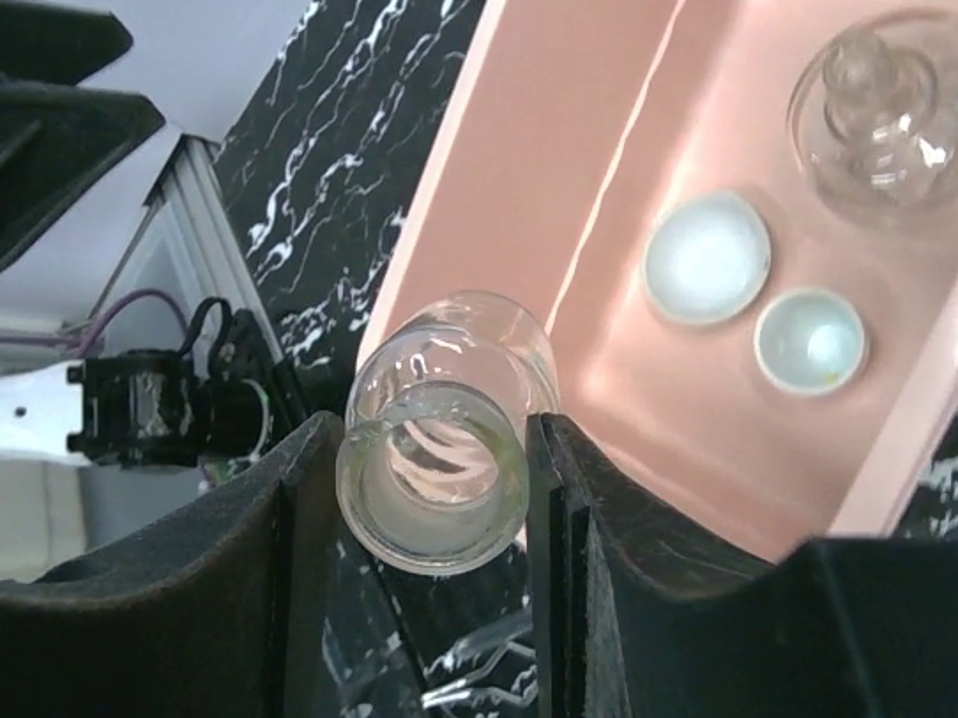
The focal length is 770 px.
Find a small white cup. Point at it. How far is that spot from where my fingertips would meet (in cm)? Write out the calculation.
Where the fingertips would meet: at (435, 427), depth: about 14.9 cm
Small white cup: at (806, 331), depth: about 32.9 cm
Forward = object depth - fingertip depth = 32.9 - 14.9 = 18.0 cm
Right of the fingertips: about 15.0 cm
Down from the fingertips: about -2.0 cm
Distance = sqrt(forward^2 + right^2 + down^2) = sqrt(18.0^2 + 15.0^2 + (-2.0)^2) = 23.5 cm
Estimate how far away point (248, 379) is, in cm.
62.3
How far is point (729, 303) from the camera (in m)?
0.36
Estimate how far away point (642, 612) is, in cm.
5.2
